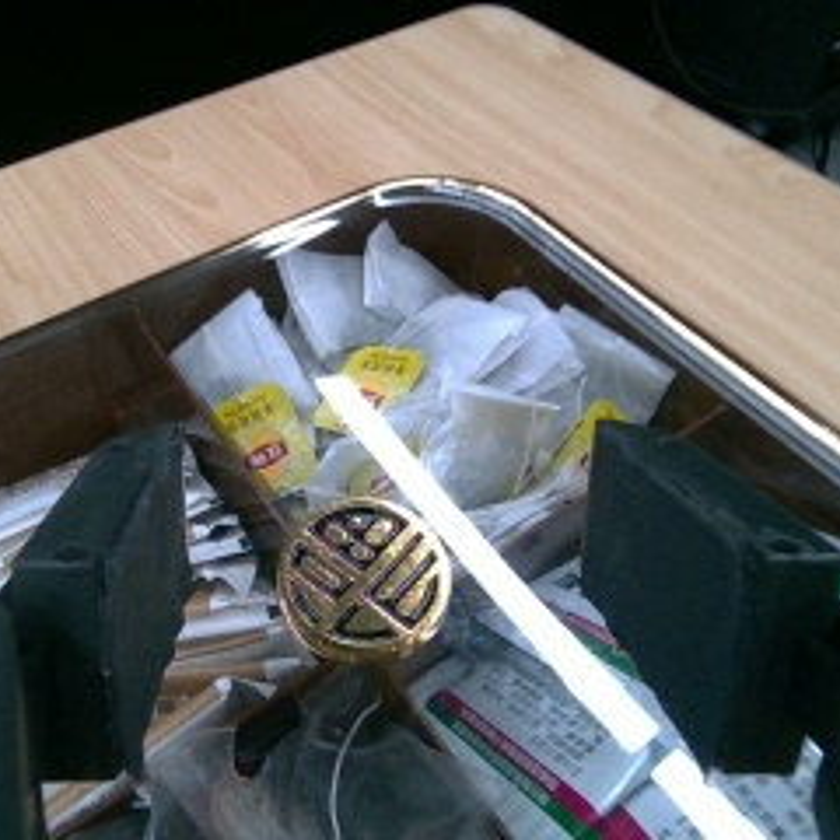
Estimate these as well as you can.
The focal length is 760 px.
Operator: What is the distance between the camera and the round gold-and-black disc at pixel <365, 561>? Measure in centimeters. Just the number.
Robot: 14.5
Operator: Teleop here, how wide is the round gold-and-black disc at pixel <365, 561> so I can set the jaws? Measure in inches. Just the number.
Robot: 1.2
